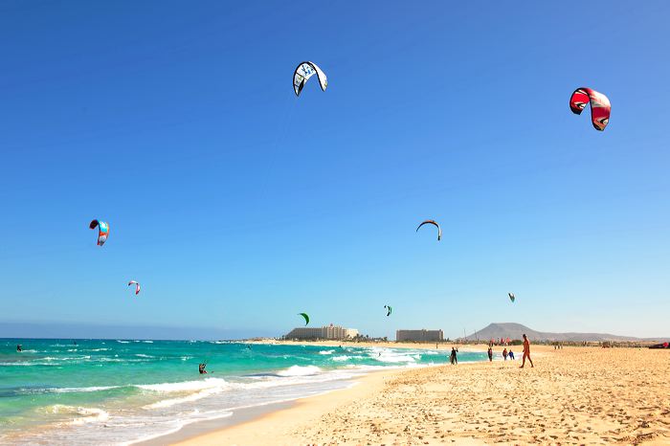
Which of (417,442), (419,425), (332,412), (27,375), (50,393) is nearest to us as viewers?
(417,442)

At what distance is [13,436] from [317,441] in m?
6.99

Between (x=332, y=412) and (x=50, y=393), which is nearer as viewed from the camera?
(x=332, y=412)

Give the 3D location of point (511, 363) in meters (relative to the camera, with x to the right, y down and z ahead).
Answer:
(10.61, 8.43, 28.05)

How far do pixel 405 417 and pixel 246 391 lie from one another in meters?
11.1

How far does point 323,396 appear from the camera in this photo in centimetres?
1655

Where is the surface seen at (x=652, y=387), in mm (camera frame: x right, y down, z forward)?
(7670, 3968, 11281)

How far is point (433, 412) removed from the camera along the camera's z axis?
9.65 meters

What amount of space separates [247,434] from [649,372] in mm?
14307

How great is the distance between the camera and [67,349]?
71.1 meters

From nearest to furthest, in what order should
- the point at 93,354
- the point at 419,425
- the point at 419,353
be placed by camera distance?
1. the point at 419,425
2. the point at 93,354
3. the point at 419,353

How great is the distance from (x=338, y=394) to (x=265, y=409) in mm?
3990

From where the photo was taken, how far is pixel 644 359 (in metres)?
27.7

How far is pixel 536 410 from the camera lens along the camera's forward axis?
878 cm

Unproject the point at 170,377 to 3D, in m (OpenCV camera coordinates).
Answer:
(-8.89, 8.37, 25.28)

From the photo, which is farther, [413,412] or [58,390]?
[58,390]

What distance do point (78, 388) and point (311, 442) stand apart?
51.6 feet

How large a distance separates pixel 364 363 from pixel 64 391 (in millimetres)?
29572

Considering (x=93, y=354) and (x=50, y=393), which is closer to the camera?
(x=50, y=393)

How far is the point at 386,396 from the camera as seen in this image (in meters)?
14.2

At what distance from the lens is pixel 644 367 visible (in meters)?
19.8

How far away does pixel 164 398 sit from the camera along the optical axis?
16.4m

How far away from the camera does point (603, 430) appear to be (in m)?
6.66
